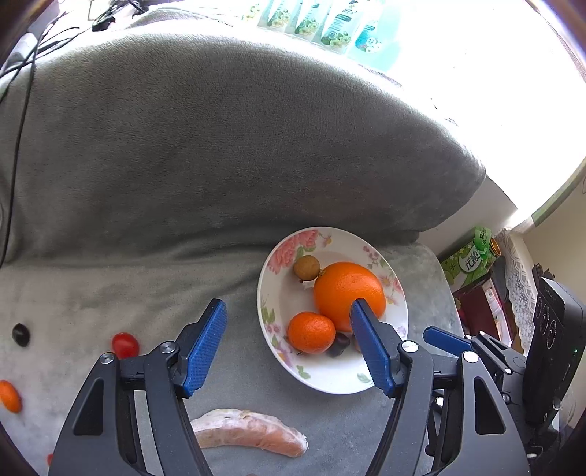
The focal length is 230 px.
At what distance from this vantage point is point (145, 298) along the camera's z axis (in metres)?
0.172

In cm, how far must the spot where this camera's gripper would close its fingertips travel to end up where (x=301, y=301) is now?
9.7

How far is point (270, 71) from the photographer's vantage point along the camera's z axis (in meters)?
0.104

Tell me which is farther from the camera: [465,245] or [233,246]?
[465,245]

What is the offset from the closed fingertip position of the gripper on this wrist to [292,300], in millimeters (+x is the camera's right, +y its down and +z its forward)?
(4, 22, 88)

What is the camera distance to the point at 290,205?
0.709 feet

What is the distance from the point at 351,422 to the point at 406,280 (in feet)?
0.707

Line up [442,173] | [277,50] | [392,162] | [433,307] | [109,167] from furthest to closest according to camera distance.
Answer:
[433,307]
[442,173]
[392,162]
[109,167]
[277,50]

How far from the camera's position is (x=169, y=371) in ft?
0.204

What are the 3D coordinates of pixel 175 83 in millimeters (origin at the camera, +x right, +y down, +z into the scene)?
(-64, -90, 92)

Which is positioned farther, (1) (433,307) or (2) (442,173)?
(1) (433,307)

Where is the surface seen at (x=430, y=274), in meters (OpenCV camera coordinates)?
(0.243, 0.053, 0.332)

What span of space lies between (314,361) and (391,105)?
0.229 meters

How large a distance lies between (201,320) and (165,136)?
116mm

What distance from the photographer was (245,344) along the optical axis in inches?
7.42

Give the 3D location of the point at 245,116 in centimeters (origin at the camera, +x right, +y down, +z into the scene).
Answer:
(-2.8, -8.1, 12.7)

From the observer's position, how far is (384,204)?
0.253 metres

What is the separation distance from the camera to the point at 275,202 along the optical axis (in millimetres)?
207

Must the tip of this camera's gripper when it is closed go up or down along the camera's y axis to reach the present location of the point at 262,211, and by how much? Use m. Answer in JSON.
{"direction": "up", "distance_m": 0.065}

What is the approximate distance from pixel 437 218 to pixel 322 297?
267mm

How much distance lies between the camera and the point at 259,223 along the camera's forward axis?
8.97 inches

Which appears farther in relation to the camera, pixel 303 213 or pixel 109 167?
pixel 303 213

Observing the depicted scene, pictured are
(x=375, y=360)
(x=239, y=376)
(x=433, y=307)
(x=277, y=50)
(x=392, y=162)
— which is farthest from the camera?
(x=433, y=307)

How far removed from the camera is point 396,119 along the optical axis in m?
0.151

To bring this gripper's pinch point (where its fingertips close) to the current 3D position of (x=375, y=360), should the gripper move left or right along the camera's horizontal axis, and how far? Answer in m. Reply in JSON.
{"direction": "right", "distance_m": 0.035}

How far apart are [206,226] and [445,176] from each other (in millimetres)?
292

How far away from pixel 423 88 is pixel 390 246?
118.2cm
